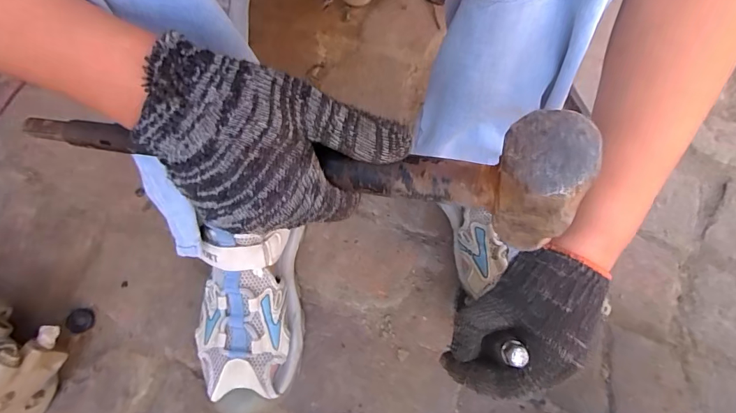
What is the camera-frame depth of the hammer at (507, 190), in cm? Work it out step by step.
Edges: (25, 132), (595, 125)
Actual span across the line of sight ≈ 34.3 cm
Apparent span = √((595 − 25)² + (132 − 125)²) = 570 px
Focal length ≈ 420 px
Distance from the camera = focal length × actual span / apparent span = 420 × 34.3 / 570 = 25.3 cm
